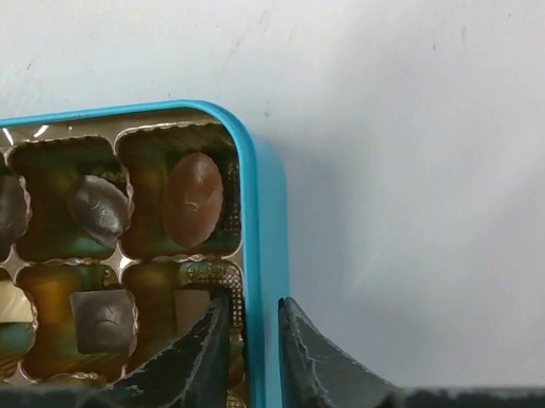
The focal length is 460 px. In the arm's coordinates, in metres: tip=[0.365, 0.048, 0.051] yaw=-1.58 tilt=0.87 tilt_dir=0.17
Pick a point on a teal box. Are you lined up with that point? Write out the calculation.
Teal box: pixel (258, 245)
Spot straight below the gripper: (253, 305)
Gap right in the image ≈ 0.004 m
Gap up in the image ≈ 0.020 m
Image right, in the arm's axes = (cos(yaw), sin(yaw)) = (cos(-1.58), sin(-1.58)) = (-0.009, -1.000)
Image up, in the arm's axes = (-sin(yaw), cos(yaw)) = (1.000, -0.009)
Move = gap right · image right + gap up · image up = 0.004 · (-0.009, -1.000) + 0.020 · (1.000, -0.009) = (0.020, -0.004) m
New position = tip + move = (0.365, 0.048) + (0.020, -0.004) = (0.385, 0.044) m
Length of the move = √(0.020² + (-0.004)²) = 0.02040 m
Lined up (within 0.02 m)? 0.02040 ≥ 0.02, so no
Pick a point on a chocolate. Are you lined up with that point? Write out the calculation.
Chocolate: pixel (193, 192)
Spot straight below the gripper: (253, 305)
Gap right in the image ≈ -0.025 m
Gap up in the image ≈ 0.039 m
Image right, in the arm's axes = (cos(yaw), sin(yaw)) = (cos(-1.58), sin(-1.58)) = (-0.009, -1.000)
Image up, in the arm's axes = (-sin(yaw), cos(yaw)) = (1.000, -0.009)
Move = gap right · image right + gap up · image up = -0.025 · (-0.009, -1.000) + 0.039 · (1.000, -0.009) = (0.039, 0.025) m
New position = tip + move = (0.365, 0.048) + (0.039, 0.025) = (0.404, 0.073) m
Length of the move = √(0.039² + 0.025²) = 0.046 m
Lined up (within 0.02 m)? 0.046 ≥ 0.02, so no
